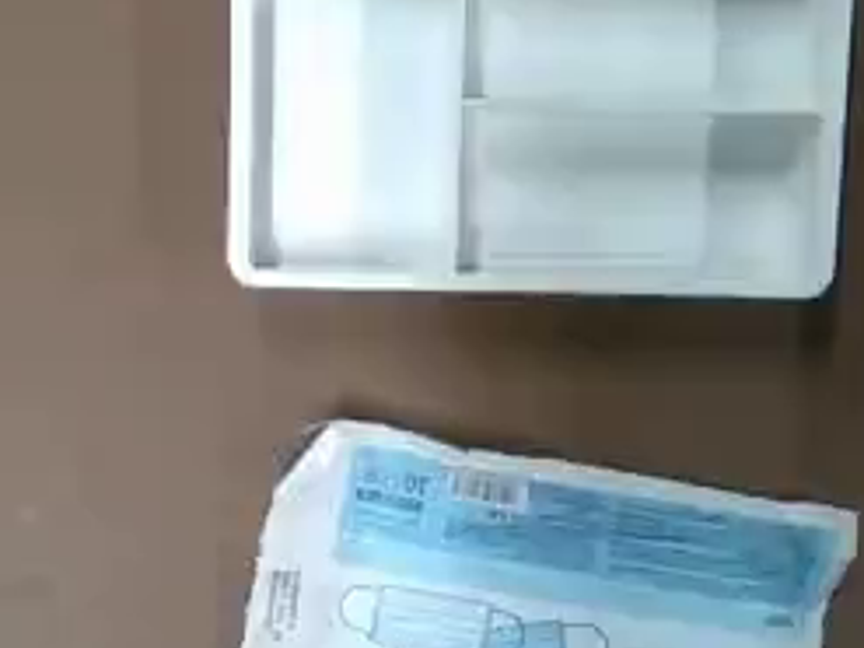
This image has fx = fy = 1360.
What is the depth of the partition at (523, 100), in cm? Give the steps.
Physical size ≈ 23.6 cm
Edge pixels: (232, 92), (844, 110)
Size in pixels = sqrt((844 - 232)^2 + (110 - 92)^2) = 612 px
Depth = focal length * physical size / size in pixels = 1360 * 23.6 / 612 = 52.4 cm
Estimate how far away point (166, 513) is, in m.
0.573
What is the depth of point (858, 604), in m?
0.574
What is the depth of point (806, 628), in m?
0.569
